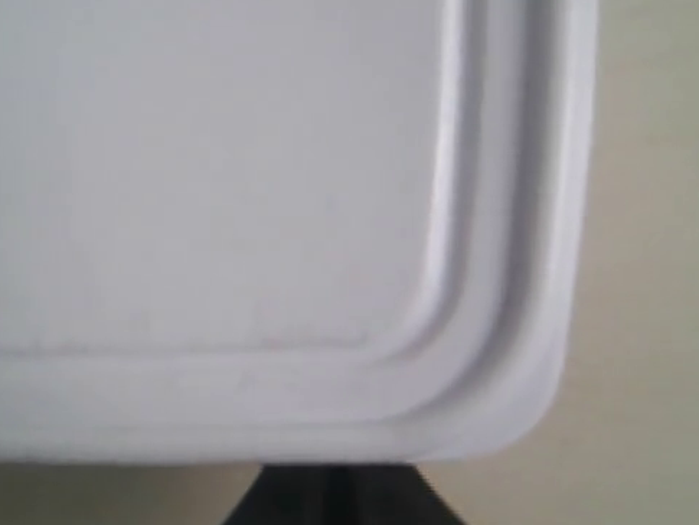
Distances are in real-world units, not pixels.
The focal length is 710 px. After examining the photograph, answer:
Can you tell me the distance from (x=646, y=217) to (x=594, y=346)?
2.8 centimetres

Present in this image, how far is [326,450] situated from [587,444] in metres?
0.073

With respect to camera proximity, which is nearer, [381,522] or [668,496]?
[381,522]

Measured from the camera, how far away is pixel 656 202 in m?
0.144

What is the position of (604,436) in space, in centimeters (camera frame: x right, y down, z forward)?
(5.2, 3.6, 14.9)

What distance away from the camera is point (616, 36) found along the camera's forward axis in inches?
5.63

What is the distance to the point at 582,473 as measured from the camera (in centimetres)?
15.0

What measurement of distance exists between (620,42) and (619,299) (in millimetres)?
51

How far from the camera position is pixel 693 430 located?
14.5cm

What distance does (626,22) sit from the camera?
0.143 meters

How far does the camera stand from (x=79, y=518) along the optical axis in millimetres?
159

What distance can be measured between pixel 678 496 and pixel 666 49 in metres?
0.089

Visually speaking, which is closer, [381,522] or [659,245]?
[381,522]

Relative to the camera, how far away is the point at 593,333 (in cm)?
14.8

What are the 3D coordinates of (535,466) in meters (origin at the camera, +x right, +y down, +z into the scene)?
(0.039, 0.043, 0.152)

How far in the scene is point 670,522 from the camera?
14.7cm

